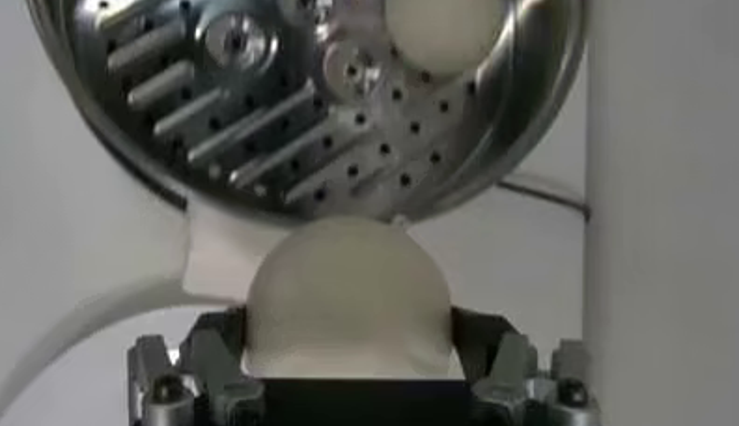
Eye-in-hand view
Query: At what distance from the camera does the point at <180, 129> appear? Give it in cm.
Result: 34 centimetres.
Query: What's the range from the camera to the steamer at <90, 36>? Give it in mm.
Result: 327 millimetres.
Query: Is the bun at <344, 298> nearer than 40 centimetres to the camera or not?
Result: Yes.
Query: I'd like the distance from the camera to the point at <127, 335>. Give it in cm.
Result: 43 centimetres.
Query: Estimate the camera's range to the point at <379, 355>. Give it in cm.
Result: 20 centimetres.
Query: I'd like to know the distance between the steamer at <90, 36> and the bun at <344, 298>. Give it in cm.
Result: 23 centimetres.
